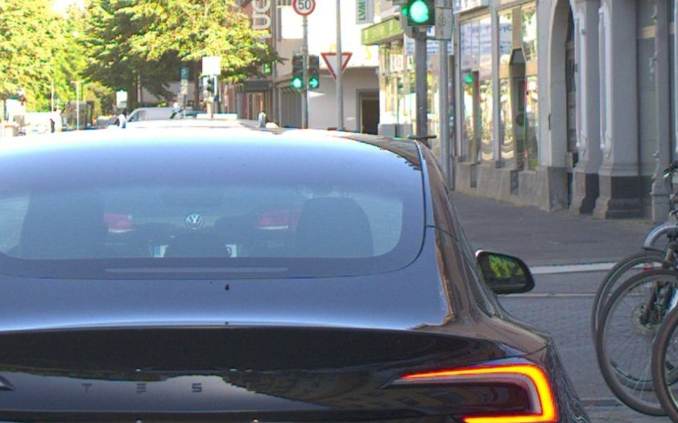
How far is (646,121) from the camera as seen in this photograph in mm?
36899

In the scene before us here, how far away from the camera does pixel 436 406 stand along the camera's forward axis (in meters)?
5.70

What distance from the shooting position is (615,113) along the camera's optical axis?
38630 mm

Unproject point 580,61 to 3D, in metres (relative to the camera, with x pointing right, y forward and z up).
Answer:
(3.71, 42.56, 2.29)

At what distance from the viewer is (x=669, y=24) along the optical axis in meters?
36.8

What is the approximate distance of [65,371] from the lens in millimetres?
5626

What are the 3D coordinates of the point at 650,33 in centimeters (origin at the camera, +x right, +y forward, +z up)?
(412, 3684, 235)

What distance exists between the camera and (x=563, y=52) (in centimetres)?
4348

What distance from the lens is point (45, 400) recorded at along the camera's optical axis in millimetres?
5653

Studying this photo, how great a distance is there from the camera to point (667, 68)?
36.8m

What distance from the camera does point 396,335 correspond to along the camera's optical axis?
5664mm
